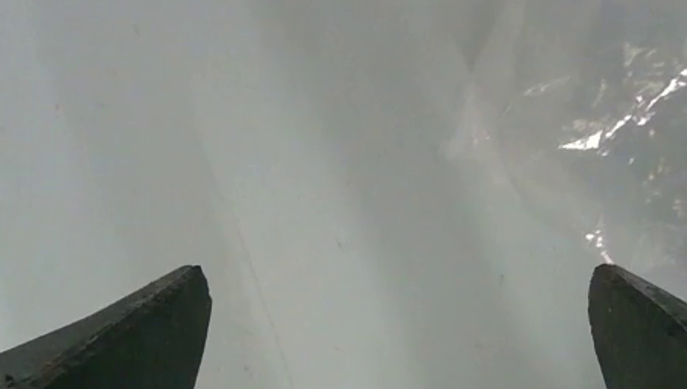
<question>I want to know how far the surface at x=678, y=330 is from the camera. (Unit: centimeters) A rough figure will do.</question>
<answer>That's 10 centimeters.</answer>
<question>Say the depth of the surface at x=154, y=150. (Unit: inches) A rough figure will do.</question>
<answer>I'd estimate 20 inches.</answer>
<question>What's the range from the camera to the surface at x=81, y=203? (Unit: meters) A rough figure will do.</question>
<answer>That's 0.54 meters.</answer>
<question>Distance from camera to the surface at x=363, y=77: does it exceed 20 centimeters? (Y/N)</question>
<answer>Y</answer>
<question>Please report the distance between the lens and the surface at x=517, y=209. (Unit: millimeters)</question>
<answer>The depth is 345 millimeters.</answer>
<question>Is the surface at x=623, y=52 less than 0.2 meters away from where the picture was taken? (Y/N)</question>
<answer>N</answer>
